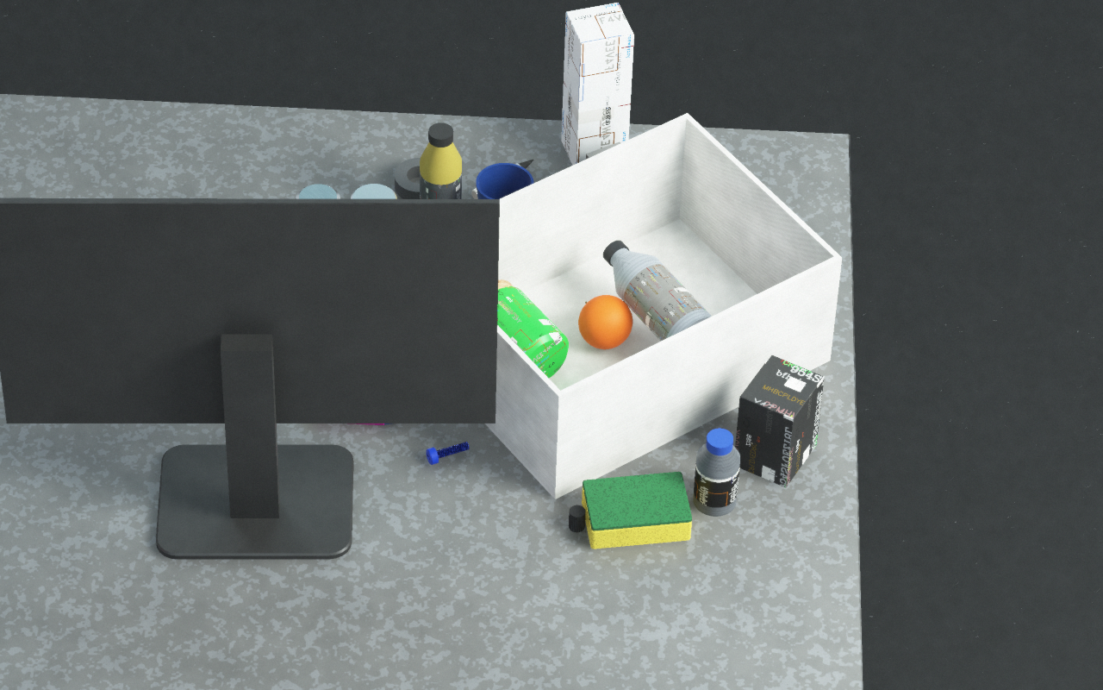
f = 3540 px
Could you estimate how far the box located at column 779, row 420 is from the camera, in meters?
Approx. 4.00 metres.
At what distance from the camera does the spot at pixel column 274, row 343 appear, in meters?
Approx. 3.84 metres.
Distance of the box located at column 779, row 420 relative to the monitor located at column 250, row 342, in meters?
Approx. 0.62 metres.
camera to the spot at pixel column 709, row 369 longer than camera to the spot at pixel column 892, row 214?
No.
